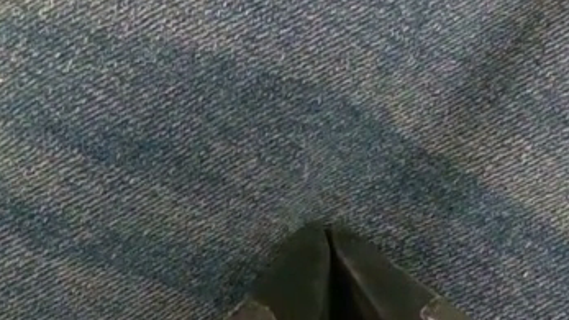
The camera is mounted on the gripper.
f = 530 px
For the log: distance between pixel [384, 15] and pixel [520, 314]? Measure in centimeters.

I'd say 6.5 cm.

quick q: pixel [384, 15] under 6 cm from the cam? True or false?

False

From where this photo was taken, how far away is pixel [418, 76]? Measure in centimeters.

Its depth is about 10.5 cm.

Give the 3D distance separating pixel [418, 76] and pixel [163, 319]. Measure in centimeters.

Estimated: 6.9 cm.

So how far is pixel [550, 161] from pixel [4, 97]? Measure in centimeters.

roughly 10.6 cm

